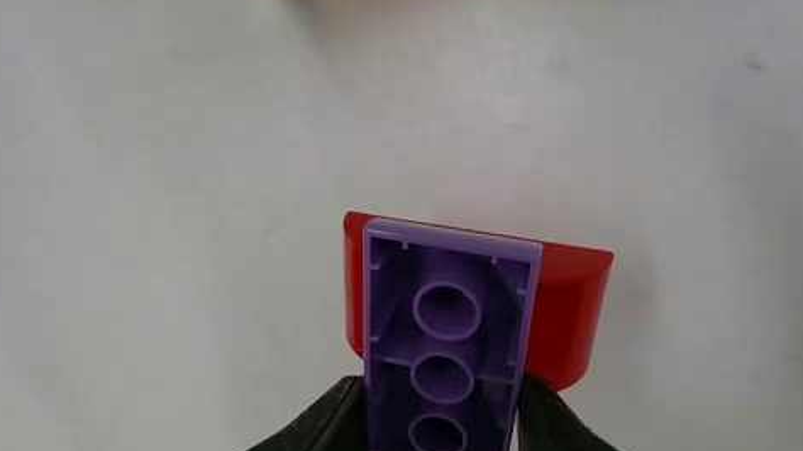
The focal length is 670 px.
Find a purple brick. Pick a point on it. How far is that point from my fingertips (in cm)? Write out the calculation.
Where the fingertips would meet: at (441, 392), depth ~ 14.9 cm
Purple brick: at (449, 294), depth ~ 12.6 cm
Ahead = object depth - fingertip depth = 12.6 - 14.9 = -2.3 cm
Right of the fingertips ~ 0.3 cm
Down from the fingertips ~ -2.1 cm
Total distance = sqrt(ahead**2 + right**2 + down**2) = sqrt((-2.3)**2 + 0.3**2 + (-2.1)**2) = 3.1 cm
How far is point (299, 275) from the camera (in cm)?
21.3
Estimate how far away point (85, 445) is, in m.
0.259
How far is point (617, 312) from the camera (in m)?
0.194
